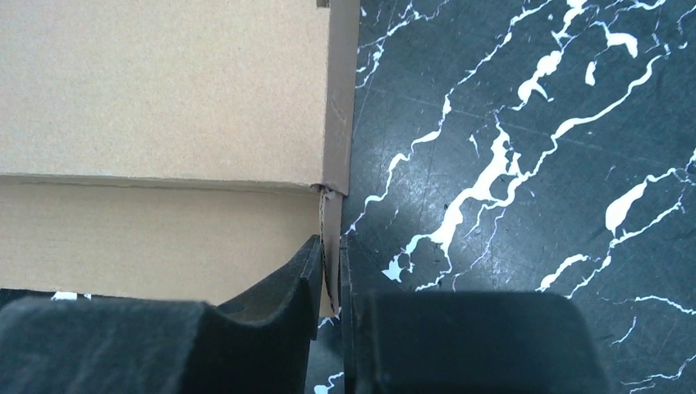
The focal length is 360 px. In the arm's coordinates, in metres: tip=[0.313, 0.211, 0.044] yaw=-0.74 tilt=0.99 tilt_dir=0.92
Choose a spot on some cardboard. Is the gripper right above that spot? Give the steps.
Cardboard: at (177, 98)
Going straight down, the gripper lands at: (332, 242)
Offset right in the picture ≈ -0.047 m
Offset up in the picture ≈ 0.050 m
Picture right, in the arm's axes = (cos(yaw), sin(yaw)) = (cos(-0.74), sin(-0.74)) = (0.738, -0.674)
Picture up, in the arm's axes = (-sin(yaw), cos(yaw)) = (0.674, 0.738)
Move = offset right · picture right + offset up · picture up = -0.047 · (0.738, -0.674) + 0.050 · (0.674, 0.738) = (-0.001, 0.069) m
Goal = tip + move = (0.313, 0.211) + (-0.001, 0.069) = (0.312, 0.280) m
Length of the move = √((-0.001)² + 0.069²) = 0.069 m
Lined up (within 0.02 m)? 0.069 ≥ 0.02, so no
